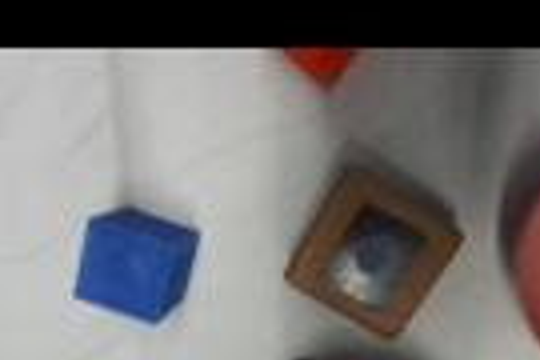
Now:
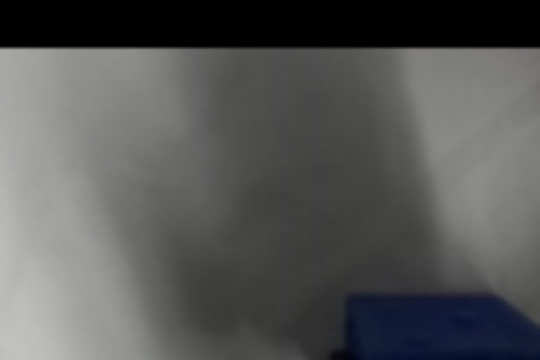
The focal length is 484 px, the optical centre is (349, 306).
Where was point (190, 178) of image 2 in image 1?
[71, 134]
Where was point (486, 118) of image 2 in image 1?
[213, 145]
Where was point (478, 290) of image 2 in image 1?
[200, 226]
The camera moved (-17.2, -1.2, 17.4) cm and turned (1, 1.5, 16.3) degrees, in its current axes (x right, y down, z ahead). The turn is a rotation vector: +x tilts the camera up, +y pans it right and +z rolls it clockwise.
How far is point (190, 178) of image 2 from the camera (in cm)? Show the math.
Same point in image 1: (71, 134)
Lens distortion: small
Without the rotation = (71, 134) rotated by (-1, -1.5, -16.3) degrees = (19, 228)
Disparity in x = 19 - 190 = -171 px
Pixels from centre = 19 - 349 = -330 px
Depth = (focal length * move right - pixels from centre * move ahead) / disparity = (484 * (-17.2) - (-330) * 17.4) / (-171) = (-8324.8 - (-5742)) / (-171) = -2582.8 / (-171) = 15.1 cm
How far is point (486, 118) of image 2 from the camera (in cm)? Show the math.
Same point in image 1: (213, 145)
Lens distortion: small
Without the rotation = (213, 145) rotated by (-1, -1.5, -16.3) degrees = (161, 199)
Disparity in x = 161 - 486 = -325 px
Pixels from centre = 161 - 349 = -188 px
Depth = (focal length * move right - pixels from centre * move ahead) / disparity = (484 * (-17.2) - (-188) * 17.4) / (-325) = (-8324.8 - (-3271.2)) / (-325) = -5053.6 / (-325) = 15.5 cm
